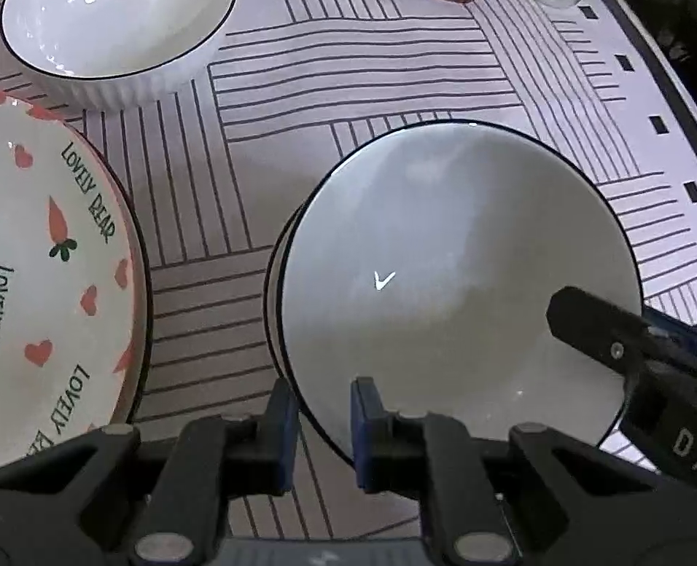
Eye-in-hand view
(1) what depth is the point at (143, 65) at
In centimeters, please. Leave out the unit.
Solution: 26.3
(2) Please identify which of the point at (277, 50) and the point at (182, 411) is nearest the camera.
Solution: point at (182, 411)
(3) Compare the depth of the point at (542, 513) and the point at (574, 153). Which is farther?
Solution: point at (574, 153)
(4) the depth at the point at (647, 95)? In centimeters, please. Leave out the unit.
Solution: 35.7
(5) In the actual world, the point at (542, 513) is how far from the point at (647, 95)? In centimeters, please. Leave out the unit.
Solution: 39.0
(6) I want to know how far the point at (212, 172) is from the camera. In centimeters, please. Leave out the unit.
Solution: 25.7
